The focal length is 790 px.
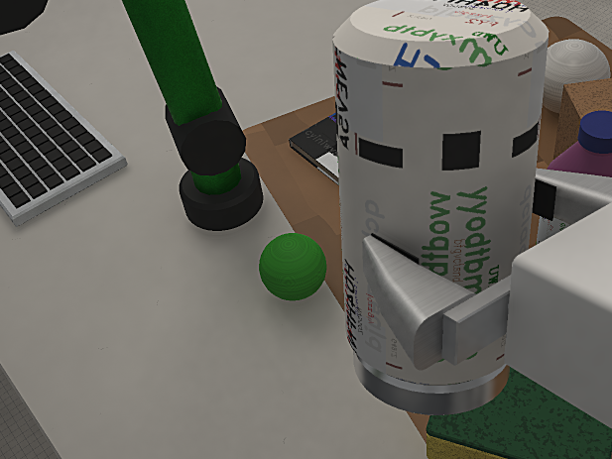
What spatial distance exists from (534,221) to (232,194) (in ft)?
0.886

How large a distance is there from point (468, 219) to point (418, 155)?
1.12 inches

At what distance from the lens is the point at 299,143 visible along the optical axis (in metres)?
0.797

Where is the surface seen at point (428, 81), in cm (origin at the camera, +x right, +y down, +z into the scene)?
(3.6, -4.3, 23.3)

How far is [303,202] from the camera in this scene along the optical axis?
75.2 cm

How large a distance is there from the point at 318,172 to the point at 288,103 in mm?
123

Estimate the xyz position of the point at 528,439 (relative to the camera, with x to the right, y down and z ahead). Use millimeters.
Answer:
(144, 136, 515)

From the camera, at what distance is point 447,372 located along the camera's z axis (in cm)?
28.8

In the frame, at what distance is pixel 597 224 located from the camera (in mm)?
240

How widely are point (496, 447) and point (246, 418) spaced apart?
18.7 cm

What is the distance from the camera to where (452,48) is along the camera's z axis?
9.09 inches

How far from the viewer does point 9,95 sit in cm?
91.9

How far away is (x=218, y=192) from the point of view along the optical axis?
721 mm

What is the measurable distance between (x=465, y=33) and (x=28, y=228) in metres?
0.629

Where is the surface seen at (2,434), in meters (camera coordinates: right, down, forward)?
(-0.528, 0.357, 1.352)

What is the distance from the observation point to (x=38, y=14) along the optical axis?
39.2 centimetres

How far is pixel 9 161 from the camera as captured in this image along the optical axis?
828mm

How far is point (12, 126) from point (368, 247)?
0.715m
